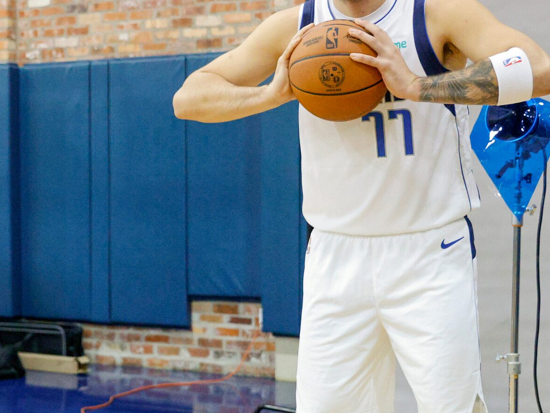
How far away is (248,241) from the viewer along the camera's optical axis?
20.1ft

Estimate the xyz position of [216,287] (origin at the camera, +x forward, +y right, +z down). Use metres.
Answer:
(6.21, -0.36, 0.50)

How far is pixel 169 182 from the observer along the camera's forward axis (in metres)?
6.31

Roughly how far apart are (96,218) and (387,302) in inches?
181

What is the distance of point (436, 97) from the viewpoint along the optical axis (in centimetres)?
203

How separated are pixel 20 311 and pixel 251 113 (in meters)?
4.97

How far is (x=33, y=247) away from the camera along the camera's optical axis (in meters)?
6.72

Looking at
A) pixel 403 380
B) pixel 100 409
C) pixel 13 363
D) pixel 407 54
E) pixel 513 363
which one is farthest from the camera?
pixel 13 363

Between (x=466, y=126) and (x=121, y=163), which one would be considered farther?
(x=121, y=163)

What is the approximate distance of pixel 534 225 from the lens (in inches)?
141

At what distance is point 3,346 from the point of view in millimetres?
6501

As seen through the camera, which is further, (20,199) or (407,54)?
(20,199)

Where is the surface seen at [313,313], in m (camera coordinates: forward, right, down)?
(2.21, 0.09, 0.24)

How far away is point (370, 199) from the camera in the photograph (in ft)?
7.05

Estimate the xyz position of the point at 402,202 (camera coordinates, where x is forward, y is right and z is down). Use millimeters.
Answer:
(2137, 271, -8)

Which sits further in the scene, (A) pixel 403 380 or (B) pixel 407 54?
(A) pixel 403 380

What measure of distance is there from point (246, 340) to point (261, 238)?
0.69 meters

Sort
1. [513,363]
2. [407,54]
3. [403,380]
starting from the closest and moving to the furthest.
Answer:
[407,54], [513,363], [403,380]

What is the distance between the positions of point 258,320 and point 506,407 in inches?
110

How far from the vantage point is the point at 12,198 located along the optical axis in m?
6.70

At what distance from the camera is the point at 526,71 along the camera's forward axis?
6.59ft

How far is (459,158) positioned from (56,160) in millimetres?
4803

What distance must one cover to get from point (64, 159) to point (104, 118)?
15.7 inches
